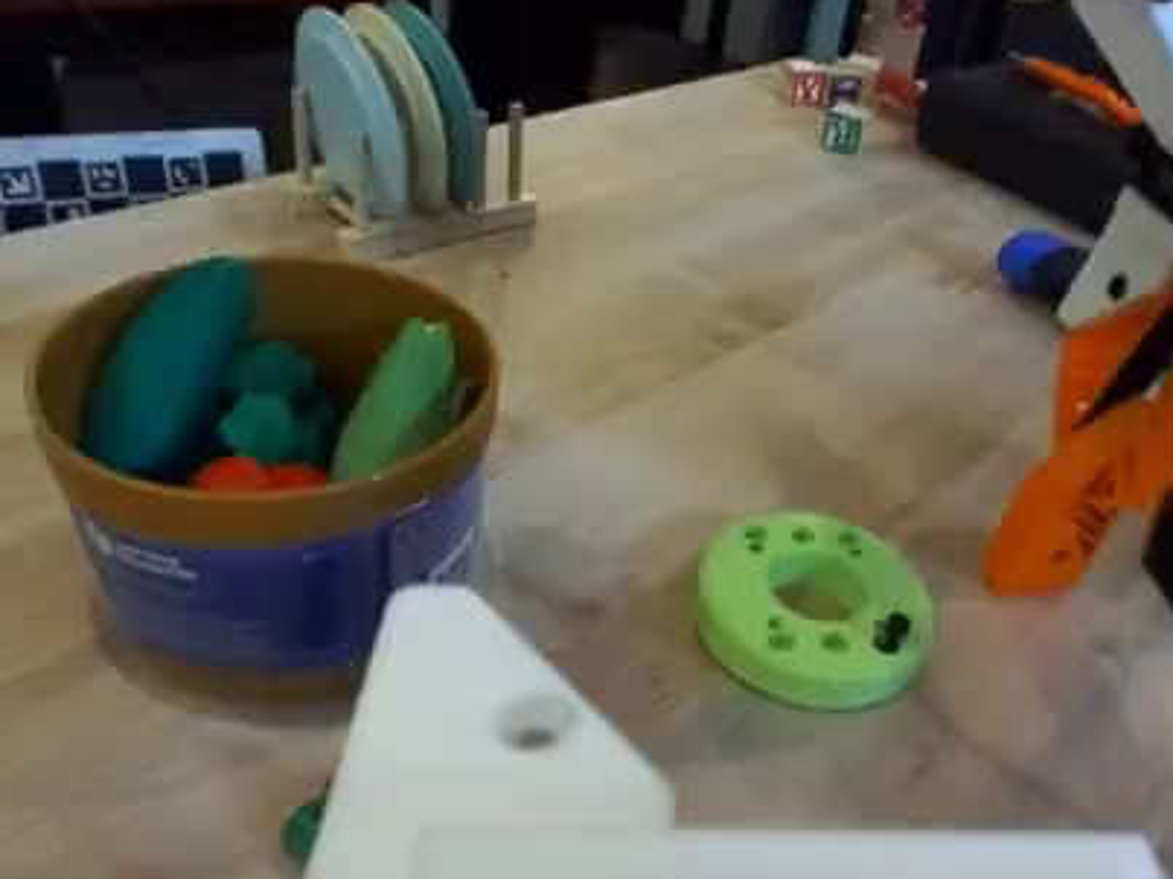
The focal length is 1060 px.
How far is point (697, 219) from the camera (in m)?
0.694
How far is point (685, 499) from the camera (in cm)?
45.8
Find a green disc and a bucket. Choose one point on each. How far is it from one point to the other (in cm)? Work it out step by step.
Green disc: pixel (813, 595), depth ≈ 41.2 cm
Bucket: pixel (251, 577), depth ≈ 28.9 cm
Offset in the image plane ≈ 17.1 cm
Depth offset = 41.2 − 28.9 = 12.3 cm
Distance = √(offset in the image plane² + depth offset²) = √(17.1² + 12.3²) = 21.1 cm
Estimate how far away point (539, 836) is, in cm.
9.4
